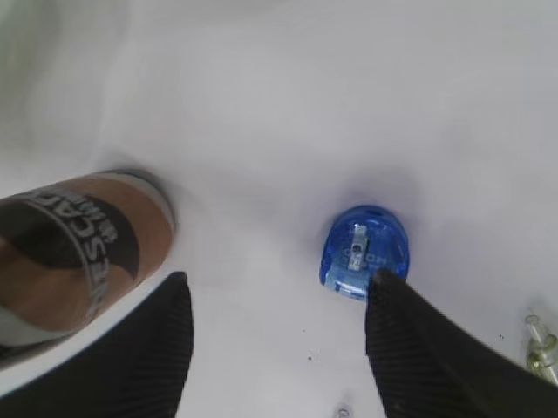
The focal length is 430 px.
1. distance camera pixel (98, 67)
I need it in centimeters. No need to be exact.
Around 21 centimeters.
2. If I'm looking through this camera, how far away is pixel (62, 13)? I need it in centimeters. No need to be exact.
Around 21 centimeters.
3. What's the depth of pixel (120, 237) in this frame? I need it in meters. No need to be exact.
Around 0.17 meters.
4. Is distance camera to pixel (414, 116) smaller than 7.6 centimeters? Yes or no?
No.
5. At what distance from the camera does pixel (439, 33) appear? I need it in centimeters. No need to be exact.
Around 17 centimeters.
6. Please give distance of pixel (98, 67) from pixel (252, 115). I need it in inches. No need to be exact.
Around 3 inches.
